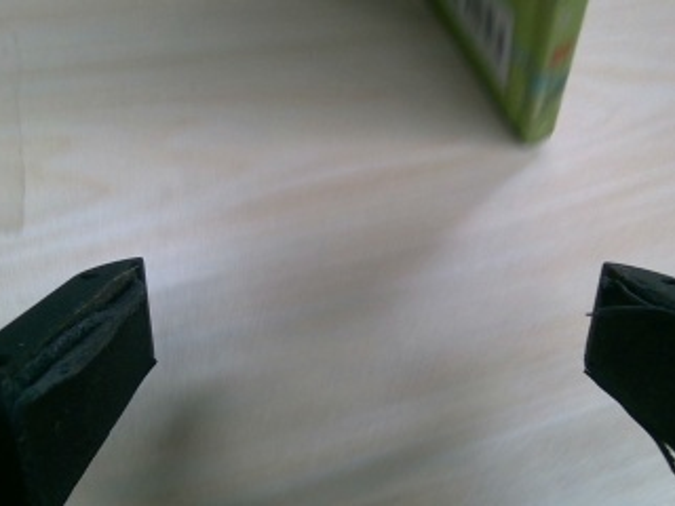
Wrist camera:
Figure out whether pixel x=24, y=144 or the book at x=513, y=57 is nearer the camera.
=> pixel x=24, y=144
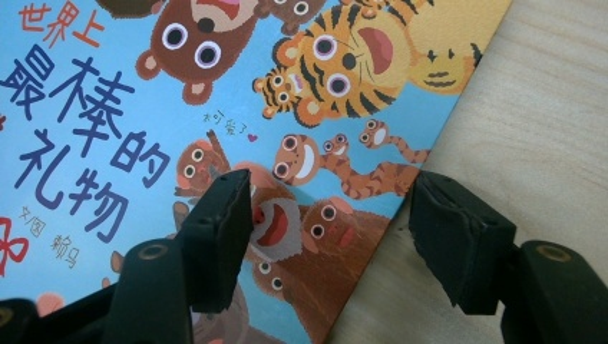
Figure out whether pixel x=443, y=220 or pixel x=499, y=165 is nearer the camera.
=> pixel x=443, y=220
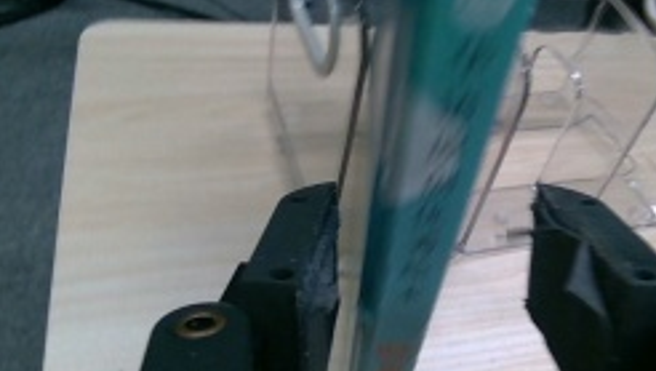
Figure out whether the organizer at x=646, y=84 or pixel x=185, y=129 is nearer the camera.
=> the organizer at x=646, y=84
